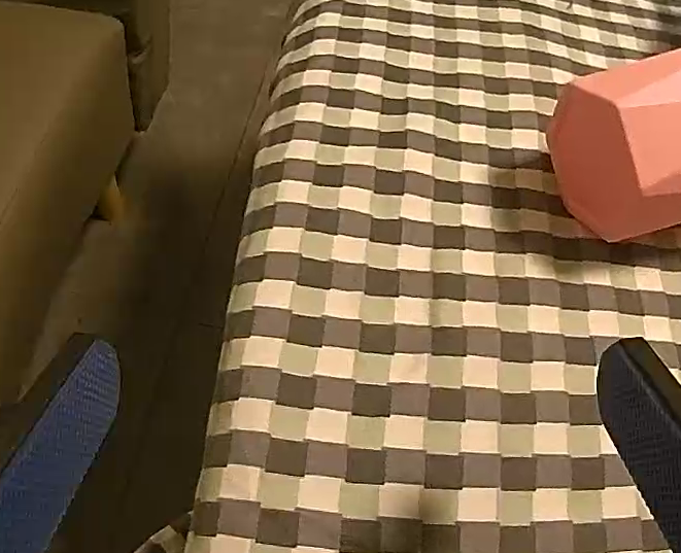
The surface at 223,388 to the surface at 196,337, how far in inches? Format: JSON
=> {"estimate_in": 21.7}
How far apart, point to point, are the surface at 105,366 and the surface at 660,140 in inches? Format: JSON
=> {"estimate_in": 6.1}
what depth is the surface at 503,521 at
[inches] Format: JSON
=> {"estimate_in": 6.0}
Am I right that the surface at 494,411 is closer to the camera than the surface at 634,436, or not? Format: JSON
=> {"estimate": false}
